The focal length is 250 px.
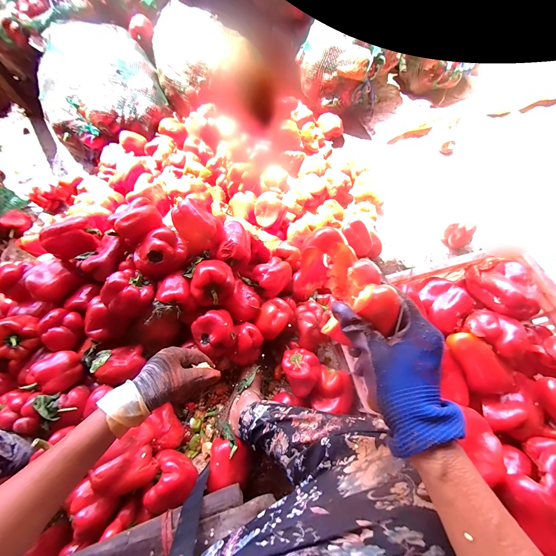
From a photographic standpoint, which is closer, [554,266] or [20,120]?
[554,266]

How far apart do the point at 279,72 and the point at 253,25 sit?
19.0cm

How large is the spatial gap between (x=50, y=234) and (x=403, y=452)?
72.3 centimetres

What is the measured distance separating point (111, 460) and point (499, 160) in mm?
1468

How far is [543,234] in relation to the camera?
2.727ft

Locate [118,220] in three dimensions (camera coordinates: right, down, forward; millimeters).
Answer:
(-335, -121, 532)

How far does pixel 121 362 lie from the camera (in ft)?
1.798

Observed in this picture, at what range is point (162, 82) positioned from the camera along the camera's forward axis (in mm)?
1018

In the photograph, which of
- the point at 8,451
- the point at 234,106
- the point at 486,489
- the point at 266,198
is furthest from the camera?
the point at 234,106

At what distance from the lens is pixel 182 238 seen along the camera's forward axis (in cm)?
56.9

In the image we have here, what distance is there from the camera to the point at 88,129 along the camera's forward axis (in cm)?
87.5

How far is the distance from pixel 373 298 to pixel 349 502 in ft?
0.727

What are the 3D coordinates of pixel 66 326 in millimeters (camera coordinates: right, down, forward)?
(-466, 107, 557)

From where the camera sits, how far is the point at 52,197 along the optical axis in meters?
0.833

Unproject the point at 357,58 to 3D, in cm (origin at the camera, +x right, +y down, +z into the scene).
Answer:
(28.2, -77.8, 89.8)

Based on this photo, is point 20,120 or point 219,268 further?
point 20,120

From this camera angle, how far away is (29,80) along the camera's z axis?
1.136 meters

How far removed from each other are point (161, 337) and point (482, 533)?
1.966 feet

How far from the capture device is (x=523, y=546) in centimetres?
16.4

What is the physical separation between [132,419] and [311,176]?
812 mm

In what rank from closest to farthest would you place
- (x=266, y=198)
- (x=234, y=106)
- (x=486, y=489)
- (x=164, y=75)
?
(x=486, y=489)
(x=266, y=198)
(x=164, y=75)
(x=234, y=106)

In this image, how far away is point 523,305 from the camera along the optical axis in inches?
15.95

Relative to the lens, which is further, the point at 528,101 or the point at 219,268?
the point at 528,101
